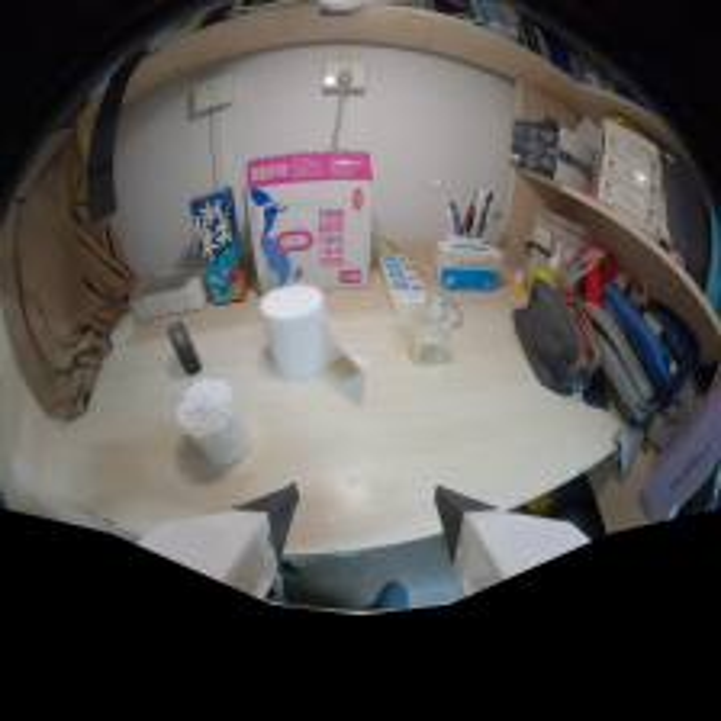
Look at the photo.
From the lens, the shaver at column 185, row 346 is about 13.7 in away.
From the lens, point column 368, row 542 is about 9.3 in away.
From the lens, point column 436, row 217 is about 24.5 in away.
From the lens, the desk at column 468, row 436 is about 12.8 in away.
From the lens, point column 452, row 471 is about 11.5 in away.
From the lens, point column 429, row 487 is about 11.0 in away.
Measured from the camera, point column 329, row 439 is 12.7 in away.
